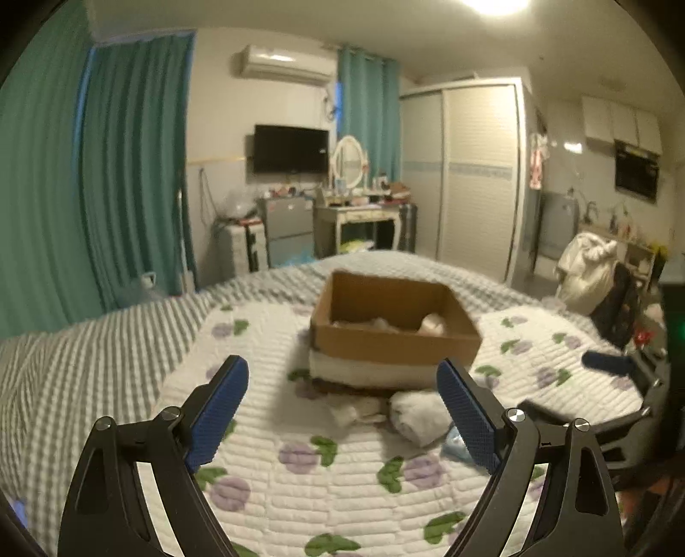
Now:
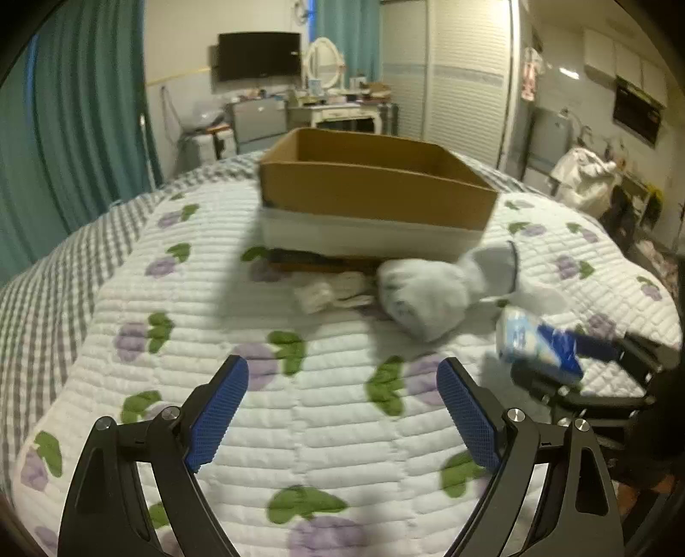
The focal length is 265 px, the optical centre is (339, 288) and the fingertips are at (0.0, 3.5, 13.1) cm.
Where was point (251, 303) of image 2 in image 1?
[298, 414]
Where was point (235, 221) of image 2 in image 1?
[280, 344]
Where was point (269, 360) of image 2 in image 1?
[311, 455]
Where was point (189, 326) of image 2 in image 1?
[249, 425]
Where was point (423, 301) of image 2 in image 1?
[418, 422]
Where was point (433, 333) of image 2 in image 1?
[424, 442]
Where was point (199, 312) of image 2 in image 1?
[256, 416]
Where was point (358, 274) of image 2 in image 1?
[375, 399]
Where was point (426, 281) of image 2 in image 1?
[421, 410]
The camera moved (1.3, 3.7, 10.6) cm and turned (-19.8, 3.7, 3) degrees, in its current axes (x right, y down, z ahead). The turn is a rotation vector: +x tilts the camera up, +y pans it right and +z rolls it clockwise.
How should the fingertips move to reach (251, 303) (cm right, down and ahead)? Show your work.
In image 1: (298, 414)
Lens distortion: small
Corrected for the turn = (298, 414) rotated by (19.8, -3.7, -3) degrees = (289, 317)
Parallax in x = 289 - 251 = 38 px
Pixels from centre = 289 - 339 = -50 px
Depth = (focal length × move right - pixels from centre × move ahead) / parallax = (265 × 1.3 - (-50) × 10.6) / 38 = (344.5 - (-530)) / 38 = 874.5 / 38 = 23.0 cm
Right of the camera ≈ -8.0 cm
Down from the camera ≈ 1.4 cm
From the fingertips = (right, down, depth) - fingertips = (-8.0, 1.4, 23.0) - (0.0, 3.5, 13.1) = (-8.0, -2.1, 9.9) cm
Between the fingers? no
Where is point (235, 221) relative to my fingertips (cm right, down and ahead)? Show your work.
In image 1: (280, 344)
Lens distortion: too large to triangulate
Depth by eye ≈ 32.1 cm
Right of the camera ≈ -13.7 cm
Down from the camera ≈ -8.8 cm
From the fingertips = (right, down, depth) - fingertips = (-13.7, -8.8, 32.1) - (0.0, 3.5, 13.1) = (-13.7, -12.3, 19.0) cm
Between the fingers? no
